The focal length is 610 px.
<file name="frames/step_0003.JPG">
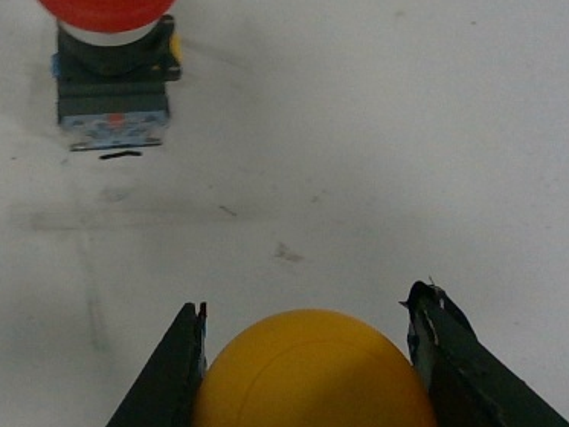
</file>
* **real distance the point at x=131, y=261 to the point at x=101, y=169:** 0.03 m
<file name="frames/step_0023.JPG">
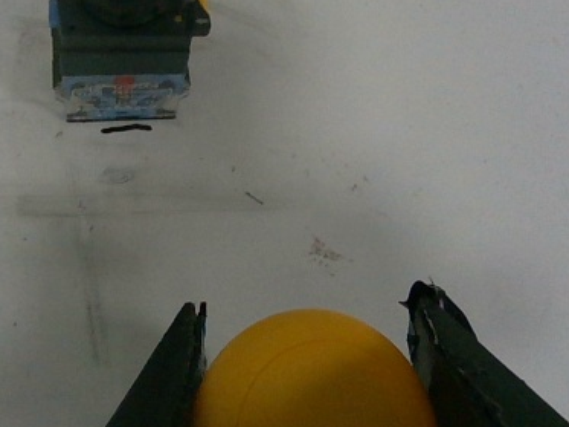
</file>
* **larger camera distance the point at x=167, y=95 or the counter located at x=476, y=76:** the counter located at x=476, y=76
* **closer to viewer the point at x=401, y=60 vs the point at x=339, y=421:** the point at x=339, y=421
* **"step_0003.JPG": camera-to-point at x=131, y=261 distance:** 0.20 m
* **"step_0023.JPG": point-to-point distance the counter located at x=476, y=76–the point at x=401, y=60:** 0.03 m
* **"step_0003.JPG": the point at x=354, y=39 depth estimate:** 0.25 m
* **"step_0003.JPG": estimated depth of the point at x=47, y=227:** 0.20 m
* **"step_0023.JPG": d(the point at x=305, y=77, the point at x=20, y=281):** 0.11 m
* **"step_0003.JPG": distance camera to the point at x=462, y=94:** 0.26 m
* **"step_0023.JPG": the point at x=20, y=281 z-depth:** 0.15 m
